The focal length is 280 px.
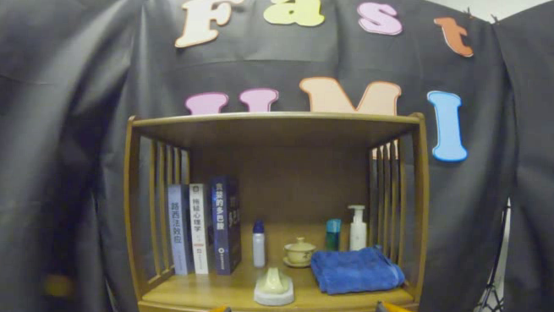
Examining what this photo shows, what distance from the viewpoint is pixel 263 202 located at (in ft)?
2.623

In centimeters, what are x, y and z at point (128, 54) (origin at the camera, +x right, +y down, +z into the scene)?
(-60.8, -50.8, 95.5)

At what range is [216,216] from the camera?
0.634m

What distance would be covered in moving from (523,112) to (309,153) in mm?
1054

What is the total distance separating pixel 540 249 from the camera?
670 millimetres

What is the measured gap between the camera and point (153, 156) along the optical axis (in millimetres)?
592

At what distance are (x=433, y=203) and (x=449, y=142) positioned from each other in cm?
27.0

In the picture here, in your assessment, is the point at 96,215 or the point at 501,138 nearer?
the point at 96,215

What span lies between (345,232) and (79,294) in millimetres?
910

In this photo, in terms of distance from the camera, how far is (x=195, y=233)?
63.0cm

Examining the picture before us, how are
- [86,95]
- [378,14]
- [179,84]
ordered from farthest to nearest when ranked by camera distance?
[378,14]
[179,84]
[86,95]

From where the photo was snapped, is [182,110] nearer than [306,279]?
No

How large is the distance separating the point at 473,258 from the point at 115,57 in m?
1.698

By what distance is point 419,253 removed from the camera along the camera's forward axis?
0.421 metres

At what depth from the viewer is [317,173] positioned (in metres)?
0.811

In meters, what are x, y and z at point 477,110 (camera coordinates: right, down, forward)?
(0.812, -0.265, 0.926)

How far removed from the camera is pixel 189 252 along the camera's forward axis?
623mm

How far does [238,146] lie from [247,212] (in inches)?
8.71

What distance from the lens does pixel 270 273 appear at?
1.552ft

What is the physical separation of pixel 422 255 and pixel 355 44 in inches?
36.26

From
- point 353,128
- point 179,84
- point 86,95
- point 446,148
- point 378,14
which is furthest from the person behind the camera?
point 378,14

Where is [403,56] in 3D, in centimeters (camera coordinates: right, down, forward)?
(49.1, -49.2, 98.3)
